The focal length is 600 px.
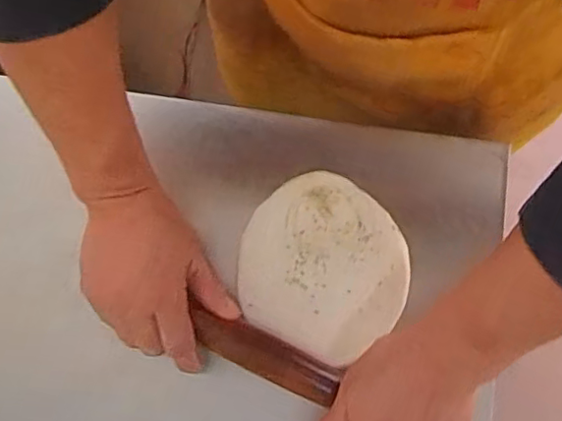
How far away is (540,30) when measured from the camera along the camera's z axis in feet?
1.396

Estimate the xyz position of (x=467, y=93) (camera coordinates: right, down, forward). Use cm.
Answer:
(16.5, -10.3, 52.6)

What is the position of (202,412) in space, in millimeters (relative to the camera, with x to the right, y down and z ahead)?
(-62, 161, 476)

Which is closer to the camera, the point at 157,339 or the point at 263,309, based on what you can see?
the point at 157,339

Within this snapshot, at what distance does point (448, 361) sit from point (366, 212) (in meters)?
0.148

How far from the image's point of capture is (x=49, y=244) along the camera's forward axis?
1.803 feet

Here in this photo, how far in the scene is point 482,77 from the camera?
49.2 centimetres

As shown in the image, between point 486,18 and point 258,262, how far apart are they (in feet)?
0.819

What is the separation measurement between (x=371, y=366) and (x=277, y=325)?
0.309 feet

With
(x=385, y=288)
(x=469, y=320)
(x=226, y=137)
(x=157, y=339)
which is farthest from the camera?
(x=226, y=137)

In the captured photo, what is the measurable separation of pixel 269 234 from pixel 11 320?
239 millimetres

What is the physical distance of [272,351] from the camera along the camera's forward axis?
0.443 metres

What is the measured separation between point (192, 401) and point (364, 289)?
6.50 inches

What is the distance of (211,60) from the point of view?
4.611 ft

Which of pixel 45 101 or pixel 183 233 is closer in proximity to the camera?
pixel 45 101

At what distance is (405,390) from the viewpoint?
1.301ft

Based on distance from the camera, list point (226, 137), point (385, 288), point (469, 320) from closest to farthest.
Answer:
point (469, 320), point (385, 288), point (226, 137)

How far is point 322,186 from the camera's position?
500 millimetres

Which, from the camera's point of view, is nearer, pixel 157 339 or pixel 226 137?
pixel 157 339

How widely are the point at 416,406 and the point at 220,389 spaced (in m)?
0.162

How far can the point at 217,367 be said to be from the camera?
484mm

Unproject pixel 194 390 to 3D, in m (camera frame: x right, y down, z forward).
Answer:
(-0.070, 0.145, 0.482)

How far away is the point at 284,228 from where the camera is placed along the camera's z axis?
0.494 m
